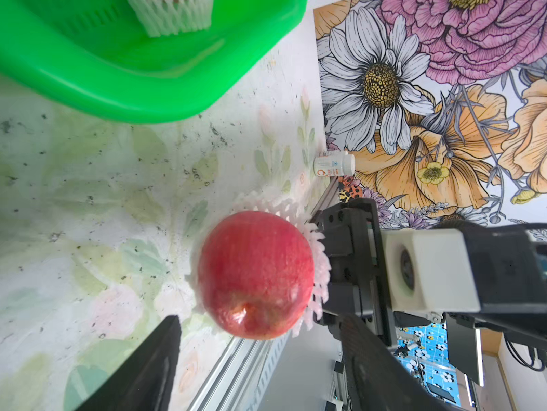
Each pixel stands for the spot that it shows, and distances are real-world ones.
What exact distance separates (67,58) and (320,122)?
54.6 centimetres

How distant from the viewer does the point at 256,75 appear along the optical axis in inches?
12.21

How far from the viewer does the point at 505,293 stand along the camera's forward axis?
9.4 cm

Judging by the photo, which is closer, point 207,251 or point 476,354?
point 207,251

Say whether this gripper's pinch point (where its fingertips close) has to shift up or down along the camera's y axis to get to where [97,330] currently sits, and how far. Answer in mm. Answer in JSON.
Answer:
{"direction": "down", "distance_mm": 29}

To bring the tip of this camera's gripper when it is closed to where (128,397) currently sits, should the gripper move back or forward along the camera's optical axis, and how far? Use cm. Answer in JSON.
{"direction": "back", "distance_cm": 3.6}

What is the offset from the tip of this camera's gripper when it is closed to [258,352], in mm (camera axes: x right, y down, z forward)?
(-17, 145, 233)

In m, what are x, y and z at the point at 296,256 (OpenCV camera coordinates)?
(0.011, 0.023, 0.113)

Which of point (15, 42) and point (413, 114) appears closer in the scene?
point (15, 42)

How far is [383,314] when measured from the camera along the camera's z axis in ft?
0.55

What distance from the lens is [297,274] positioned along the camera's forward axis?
4.39 inches

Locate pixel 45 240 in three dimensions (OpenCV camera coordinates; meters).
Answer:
(-0.128, 0.019, 0.124)

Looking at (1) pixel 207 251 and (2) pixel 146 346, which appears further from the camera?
(1) pixel 207 251

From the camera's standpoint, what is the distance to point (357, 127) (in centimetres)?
64.5

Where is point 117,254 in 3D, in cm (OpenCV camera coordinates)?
(-11.0, 3.2, 15.8)

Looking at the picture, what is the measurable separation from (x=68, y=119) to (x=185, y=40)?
0.281 ft

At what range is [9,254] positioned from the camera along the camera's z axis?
11.2cm

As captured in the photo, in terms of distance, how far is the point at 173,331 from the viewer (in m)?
0.09

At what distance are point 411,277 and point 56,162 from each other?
194 millimetres

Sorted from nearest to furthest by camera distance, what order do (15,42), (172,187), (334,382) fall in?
1. (15,42)
2. (172,187)
3. (334,382)

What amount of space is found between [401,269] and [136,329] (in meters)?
0.18

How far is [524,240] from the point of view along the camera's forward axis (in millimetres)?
96

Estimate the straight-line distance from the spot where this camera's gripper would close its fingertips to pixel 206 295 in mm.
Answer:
31

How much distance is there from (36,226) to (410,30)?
0.70m

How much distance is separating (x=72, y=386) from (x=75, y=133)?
145 mm

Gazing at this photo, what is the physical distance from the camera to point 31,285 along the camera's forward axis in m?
0.12

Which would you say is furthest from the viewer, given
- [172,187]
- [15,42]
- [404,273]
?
[172,187]
